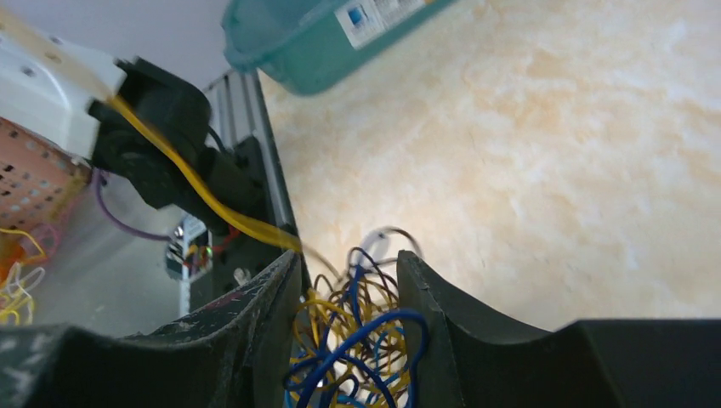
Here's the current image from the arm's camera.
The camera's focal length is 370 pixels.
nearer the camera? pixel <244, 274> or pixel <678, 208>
pixel <678, 208>

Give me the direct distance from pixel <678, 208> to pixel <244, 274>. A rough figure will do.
About 30 cm, straight-line.

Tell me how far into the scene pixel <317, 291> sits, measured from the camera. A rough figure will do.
It's roughly 28 cm from the lens.

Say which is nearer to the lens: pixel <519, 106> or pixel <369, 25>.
Closer: pixel <519, 106>

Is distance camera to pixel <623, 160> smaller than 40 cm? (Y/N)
Y

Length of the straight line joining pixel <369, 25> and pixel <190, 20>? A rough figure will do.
It comes to 31 cm.

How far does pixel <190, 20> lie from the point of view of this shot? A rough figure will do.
It's about 52 cm away.

